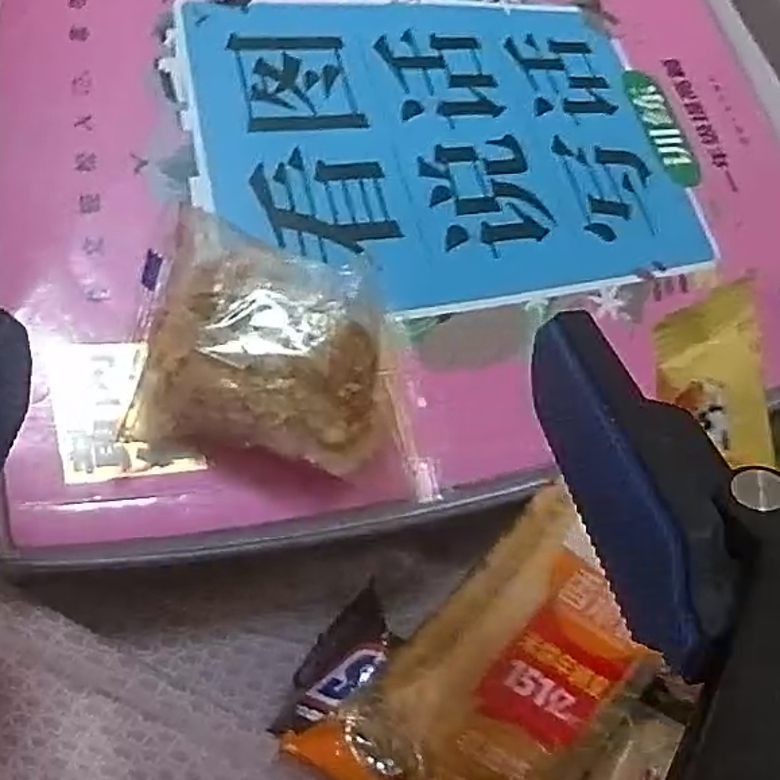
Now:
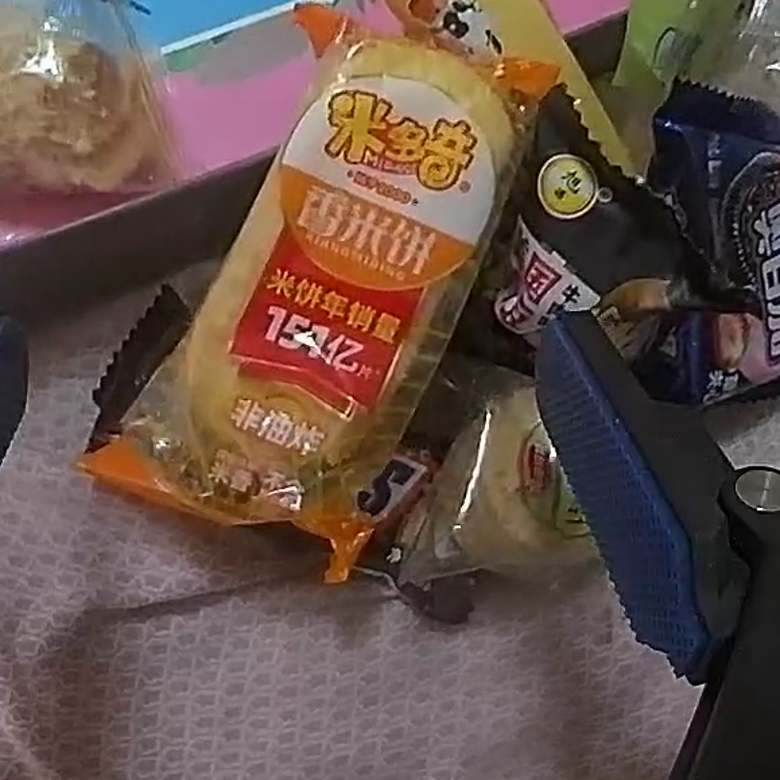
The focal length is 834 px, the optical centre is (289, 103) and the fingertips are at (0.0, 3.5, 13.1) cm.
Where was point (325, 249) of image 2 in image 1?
[574, 620]
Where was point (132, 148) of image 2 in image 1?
[372, 439]
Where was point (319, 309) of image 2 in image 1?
[552, 666]
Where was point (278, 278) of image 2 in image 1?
[529, 638]
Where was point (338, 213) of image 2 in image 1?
[591, 591]
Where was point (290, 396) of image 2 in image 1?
[510, 733]
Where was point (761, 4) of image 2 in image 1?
out of view
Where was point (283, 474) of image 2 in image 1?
out of view
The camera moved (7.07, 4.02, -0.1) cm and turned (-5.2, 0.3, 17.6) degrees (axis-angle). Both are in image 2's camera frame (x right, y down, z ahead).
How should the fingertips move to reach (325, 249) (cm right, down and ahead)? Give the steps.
In image 1: (574, 620)
Lens distortion: too large to triangulate
Depth ≈ 13.5 cm
Right of the camera = (x - centre x) · depth / focal length = (325 - 289) · 13.5 / 834 = 0.6 cm
Down from the camera = (y - centre y) · depth / focal length = (249 - 103) · 13.5 / 834 = 2.4 cm
Offset = (right, down, depth) - fingertips = (0.6, 2.4, 13.5) - (0.0, 3.5, 13.1) = (0.6, -1.1, 0.4) cm
Between the fingers? maybe
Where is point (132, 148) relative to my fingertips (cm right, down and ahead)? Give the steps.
In image 1: (372, 439)
Lens distortion: noticeable, but triangulation still works here
Without the rotation = (372, 439) rotated by (5.2, -0.3, -17.6) degrees = (449, 316)
Parallax in x = 449 - 132 = 317 px
Pixels from centre = 449 - 289 = 160 px
Depth = (focal length · move right - pixels from centre · move ahead) / parallax = (834 · 7.07 - 160 · (-0.1)) / 317 = (5896.38 - (-16)) / 317 = 5912.38 / 317 = 18.7 cm
Right of the camera = (x - centre x) · depth / focal length = (132 - 289) · 18.7 / 834 = -3.5 cm
Down from the camera = (y - centre y) · depth / focal length = (148 - 103) · 18.7 / 834 = 1.0 cm
Offset = (right, down, depth) - fingertips = (-3.5, 1.0, 18.7) - (0.0, 3.5, 13.1) = (-3.5, -2.5, 5.6) cm
Between the fingers? no
